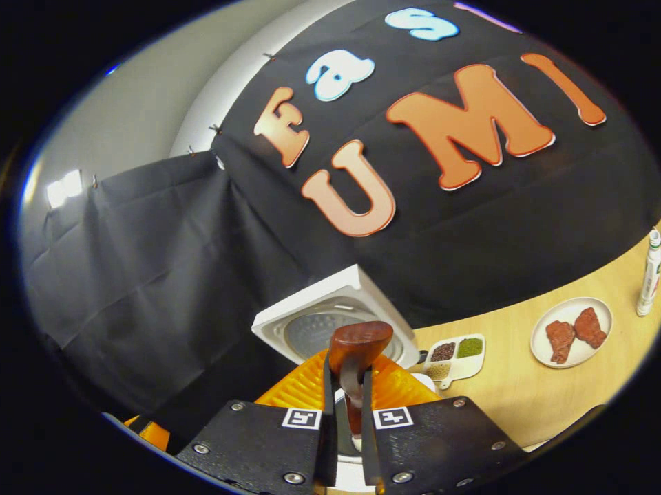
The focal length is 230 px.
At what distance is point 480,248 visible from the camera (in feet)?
1.729

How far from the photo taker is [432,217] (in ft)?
1.887

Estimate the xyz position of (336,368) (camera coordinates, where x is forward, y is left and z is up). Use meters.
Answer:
(0.100, -0.002, -0.072)

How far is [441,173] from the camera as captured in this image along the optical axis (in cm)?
49.5

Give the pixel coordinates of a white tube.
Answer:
[647, 273]

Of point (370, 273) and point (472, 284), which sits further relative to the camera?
point (370, 273)

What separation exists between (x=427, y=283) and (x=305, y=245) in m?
0.524

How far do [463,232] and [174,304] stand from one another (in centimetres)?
93.6

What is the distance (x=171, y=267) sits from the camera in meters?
0.640

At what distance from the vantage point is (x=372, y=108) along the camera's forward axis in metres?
0.497

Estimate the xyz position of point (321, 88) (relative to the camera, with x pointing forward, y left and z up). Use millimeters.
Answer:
(538, 42, 588)

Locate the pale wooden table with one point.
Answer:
(521, 399)

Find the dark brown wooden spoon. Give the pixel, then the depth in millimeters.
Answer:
(351,347), 91 millimeters

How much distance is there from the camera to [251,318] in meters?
0.737

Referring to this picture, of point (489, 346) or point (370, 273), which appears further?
point (370, 273)

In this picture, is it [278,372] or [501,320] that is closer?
[501,320]

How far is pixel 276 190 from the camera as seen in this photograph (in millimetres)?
887

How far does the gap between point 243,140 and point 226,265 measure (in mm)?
641

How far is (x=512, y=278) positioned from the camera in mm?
497

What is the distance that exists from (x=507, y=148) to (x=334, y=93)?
1.739 feet
